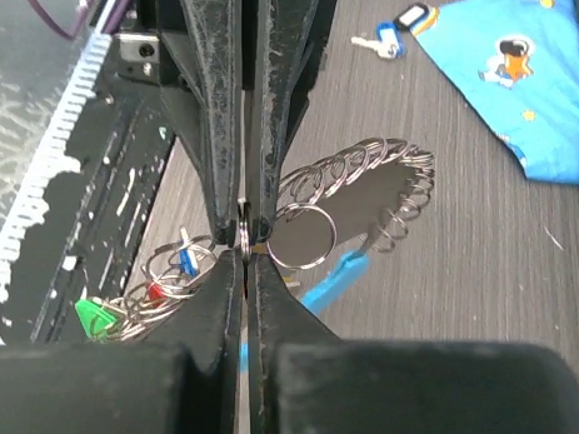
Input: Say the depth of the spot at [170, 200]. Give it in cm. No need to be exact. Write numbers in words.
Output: forty-six centimetres
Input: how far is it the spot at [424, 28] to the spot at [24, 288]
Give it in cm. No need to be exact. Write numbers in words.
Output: fifty centimetres
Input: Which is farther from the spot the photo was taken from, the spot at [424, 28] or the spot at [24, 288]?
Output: the spot at [424, 28]
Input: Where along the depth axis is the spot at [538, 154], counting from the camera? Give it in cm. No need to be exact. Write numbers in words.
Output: forty-nine centimetres
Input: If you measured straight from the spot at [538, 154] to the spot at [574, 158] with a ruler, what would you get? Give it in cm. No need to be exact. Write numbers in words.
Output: three centimetres
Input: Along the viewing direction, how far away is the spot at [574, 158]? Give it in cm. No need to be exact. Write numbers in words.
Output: forty-nine centimetres
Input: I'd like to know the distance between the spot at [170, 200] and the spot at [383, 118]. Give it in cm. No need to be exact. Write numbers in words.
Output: twenty-three centimetres
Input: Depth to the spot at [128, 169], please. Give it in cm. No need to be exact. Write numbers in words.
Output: forty-seven centimetres
